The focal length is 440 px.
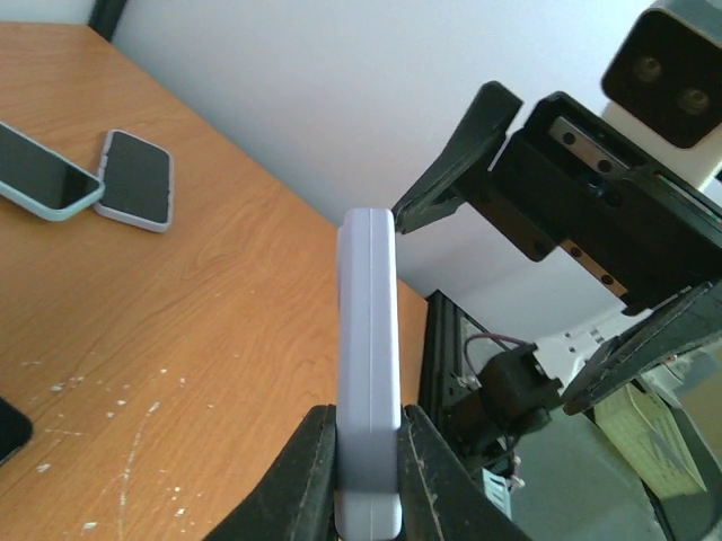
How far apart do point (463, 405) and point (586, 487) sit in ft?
1.108

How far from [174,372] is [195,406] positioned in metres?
0.035

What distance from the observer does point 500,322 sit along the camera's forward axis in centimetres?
85.6

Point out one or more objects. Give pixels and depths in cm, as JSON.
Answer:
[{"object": "case", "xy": [368, 338], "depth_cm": 8.7}]

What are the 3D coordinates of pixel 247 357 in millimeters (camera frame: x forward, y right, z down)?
(440, -110, 86)

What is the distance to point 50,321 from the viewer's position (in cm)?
33.8

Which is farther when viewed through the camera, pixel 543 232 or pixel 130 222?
pixel 130 222

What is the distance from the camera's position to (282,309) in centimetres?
52.4

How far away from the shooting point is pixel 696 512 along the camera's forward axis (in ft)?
2.814

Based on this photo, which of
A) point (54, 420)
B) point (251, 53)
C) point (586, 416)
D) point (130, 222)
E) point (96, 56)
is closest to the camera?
point (54, 420)

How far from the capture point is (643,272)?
20.0cm

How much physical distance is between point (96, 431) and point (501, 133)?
1.060 feet

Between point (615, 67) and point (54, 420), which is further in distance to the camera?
point (54, 420)

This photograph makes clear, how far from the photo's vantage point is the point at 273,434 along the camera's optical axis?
0.400 m

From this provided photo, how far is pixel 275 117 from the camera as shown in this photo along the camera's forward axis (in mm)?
738

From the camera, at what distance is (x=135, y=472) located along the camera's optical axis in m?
0.306

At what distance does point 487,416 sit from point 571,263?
1.259ft

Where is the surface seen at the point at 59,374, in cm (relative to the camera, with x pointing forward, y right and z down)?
(31.7, -21.6, 7.5)
